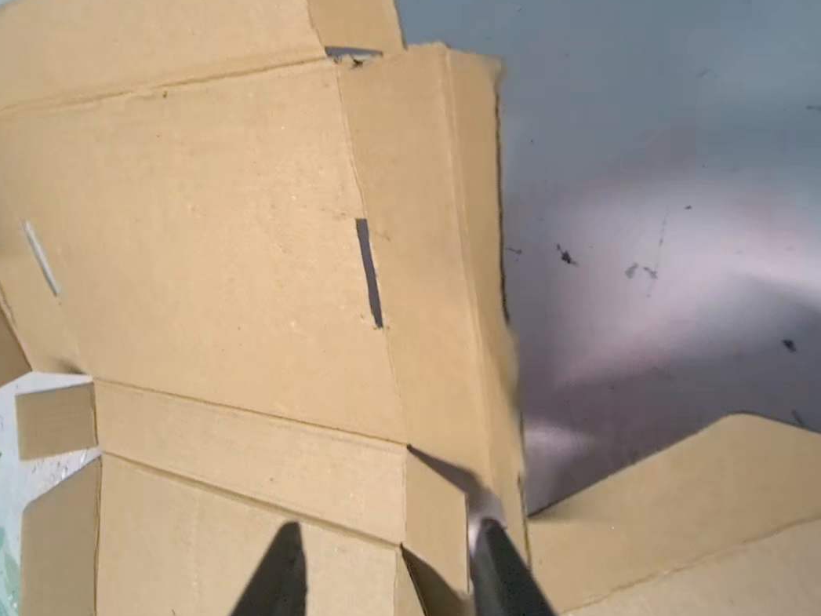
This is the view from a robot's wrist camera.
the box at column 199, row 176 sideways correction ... Left by 6 centimeters
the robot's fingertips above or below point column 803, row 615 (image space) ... Above
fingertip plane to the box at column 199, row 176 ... 11 centimeters
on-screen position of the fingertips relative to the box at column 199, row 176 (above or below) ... Below
